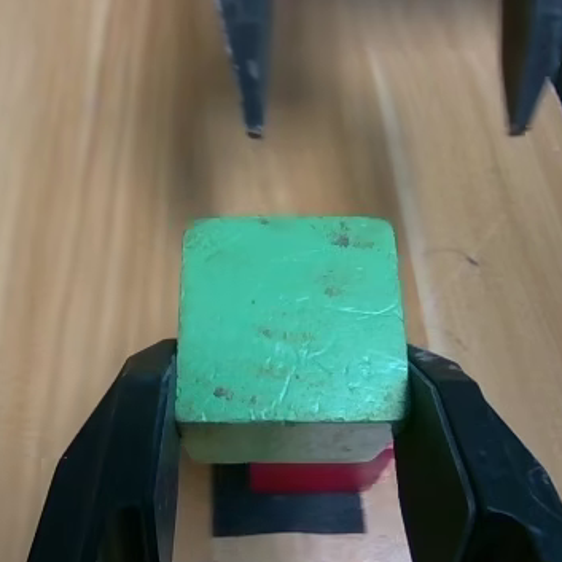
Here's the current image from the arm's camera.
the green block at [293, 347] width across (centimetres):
4
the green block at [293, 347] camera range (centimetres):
11
